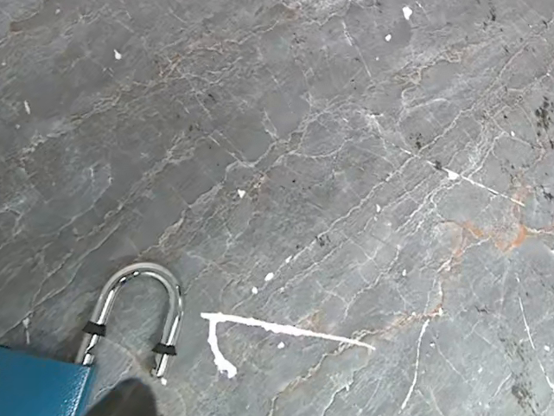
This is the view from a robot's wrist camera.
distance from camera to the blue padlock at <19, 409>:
23.6 centimetres
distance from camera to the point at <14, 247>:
25.8 centimetres
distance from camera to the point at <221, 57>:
26.7 centimetres
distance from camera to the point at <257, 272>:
25.4 centimetres
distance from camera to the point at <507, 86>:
26.3 centimetres
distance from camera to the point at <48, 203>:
26.0 centimetres
